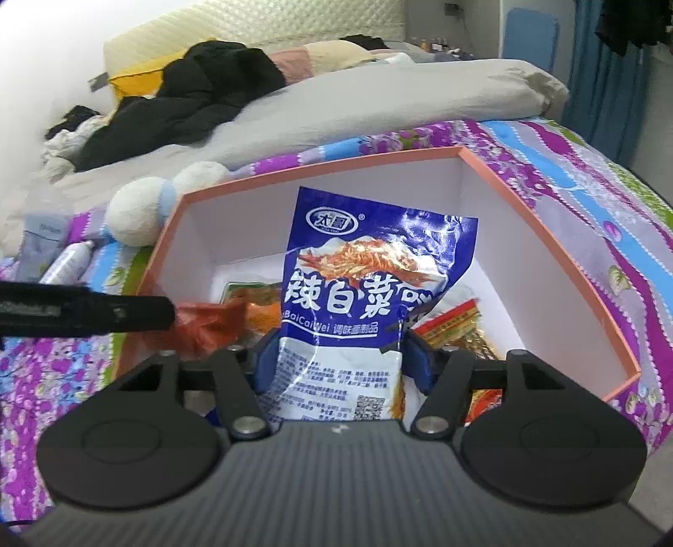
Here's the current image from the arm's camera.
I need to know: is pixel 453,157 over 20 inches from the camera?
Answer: nope
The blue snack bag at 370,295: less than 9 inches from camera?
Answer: yep
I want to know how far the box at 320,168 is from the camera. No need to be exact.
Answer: 13 inches
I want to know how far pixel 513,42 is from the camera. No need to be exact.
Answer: 47 inches
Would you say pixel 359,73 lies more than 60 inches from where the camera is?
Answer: nope
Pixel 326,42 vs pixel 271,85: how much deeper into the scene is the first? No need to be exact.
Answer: 8 inches
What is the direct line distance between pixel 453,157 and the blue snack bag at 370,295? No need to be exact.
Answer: 10 inches
